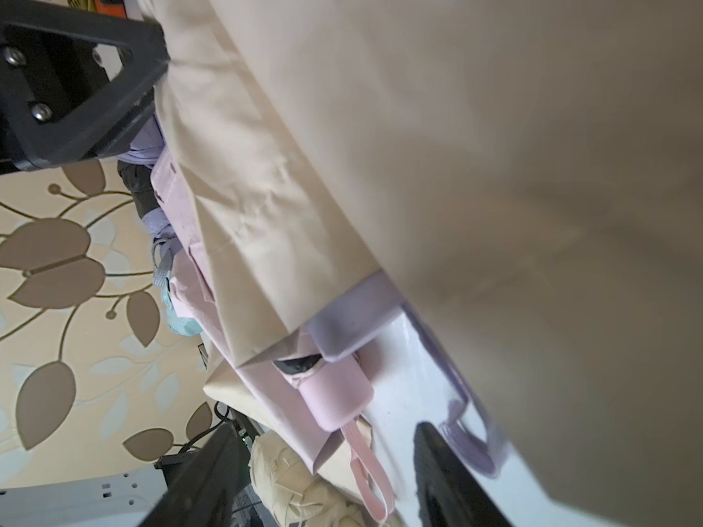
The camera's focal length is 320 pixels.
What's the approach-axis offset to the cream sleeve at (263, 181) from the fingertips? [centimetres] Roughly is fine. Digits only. 3
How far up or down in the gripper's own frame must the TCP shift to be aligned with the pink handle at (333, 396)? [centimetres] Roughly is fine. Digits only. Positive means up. -2
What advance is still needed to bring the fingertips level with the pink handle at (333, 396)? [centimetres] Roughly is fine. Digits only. 4
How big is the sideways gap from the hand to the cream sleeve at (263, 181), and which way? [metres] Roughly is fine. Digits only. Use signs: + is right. -0.02
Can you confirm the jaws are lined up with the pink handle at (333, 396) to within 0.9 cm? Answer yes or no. no
